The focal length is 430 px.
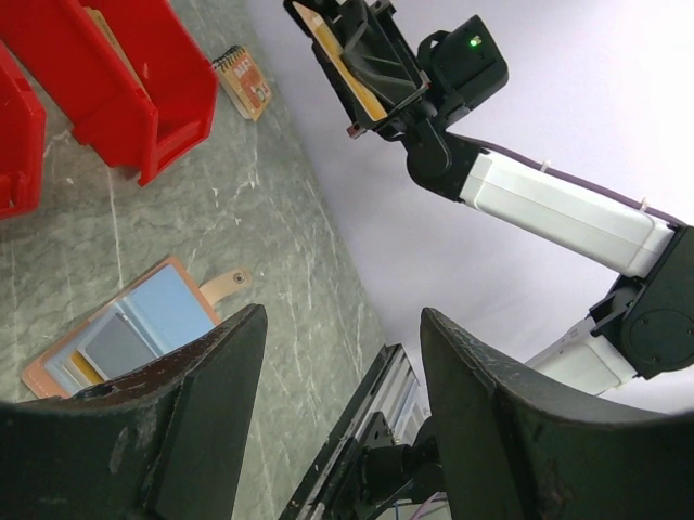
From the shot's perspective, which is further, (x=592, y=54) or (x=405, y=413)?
(x=405, y=413)

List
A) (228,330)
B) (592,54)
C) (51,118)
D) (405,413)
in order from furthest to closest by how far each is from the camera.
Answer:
(405,413) → (592,54) → (51,118) → (228,330)

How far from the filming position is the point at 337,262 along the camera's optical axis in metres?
0.689

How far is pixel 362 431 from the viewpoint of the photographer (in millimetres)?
579

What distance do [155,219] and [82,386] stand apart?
16.7 centimetres

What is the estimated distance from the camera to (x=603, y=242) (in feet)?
1.231

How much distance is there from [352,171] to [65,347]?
55.0 centimetres

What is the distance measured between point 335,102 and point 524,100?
0.300 m

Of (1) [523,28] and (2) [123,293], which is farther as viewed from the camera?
(1) [523,28]

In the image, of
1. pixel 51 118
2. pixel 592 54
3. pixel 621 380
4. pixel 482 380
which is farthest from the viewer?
pixel 592 54

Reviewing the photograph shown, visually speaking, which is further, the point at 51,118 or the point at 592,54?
the point at 592,54

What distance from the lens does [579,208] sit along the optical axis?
0.378 m

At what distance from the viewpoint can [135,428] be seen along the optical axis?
6.3 centimetres

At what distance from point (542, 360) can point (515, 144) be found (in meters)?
0.359

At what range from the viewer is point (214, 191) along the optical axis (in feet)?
1.552

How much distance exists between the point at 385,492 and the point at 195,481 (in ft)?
1.562

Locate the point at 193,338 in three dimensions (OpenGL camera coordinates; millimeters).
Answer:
(-132, -65, -366)

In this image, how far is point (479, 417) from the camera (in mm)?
88

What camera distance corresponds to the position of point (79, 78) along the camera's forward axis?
312 millimetres

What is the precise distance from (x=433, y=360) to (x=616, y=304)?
344 millimetres

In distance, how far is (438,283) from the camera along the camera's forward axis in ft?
2.442

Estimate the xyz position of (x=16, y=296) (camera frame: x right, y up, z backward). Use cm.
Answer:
(-21.0, -2.1, -26.7)

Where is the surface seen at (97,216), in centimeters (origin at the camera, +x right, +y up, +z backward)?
(-19.8, 3.7, -33.5)
